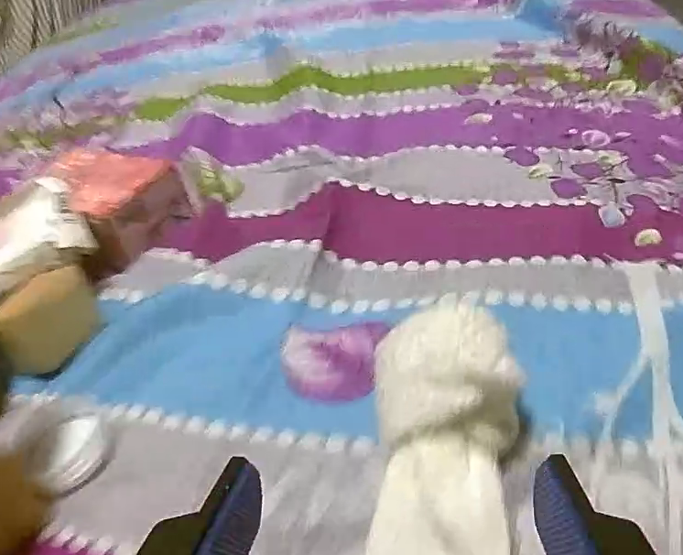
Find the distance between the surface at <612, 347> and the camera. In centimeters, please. It's roughly 17.8 cm from the lens.
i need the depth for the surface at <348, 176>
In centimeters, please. Looks like 28.9 cm.
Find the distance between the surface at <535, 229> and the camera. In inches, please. Maybe 9.2 in.
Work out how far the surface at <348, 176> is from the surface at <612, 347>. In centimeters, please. Roughly 16.2 cm in a straight line.
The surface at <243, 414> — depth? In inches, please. 7.3 in from the camera.
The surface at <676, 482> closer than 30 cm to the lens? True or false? true
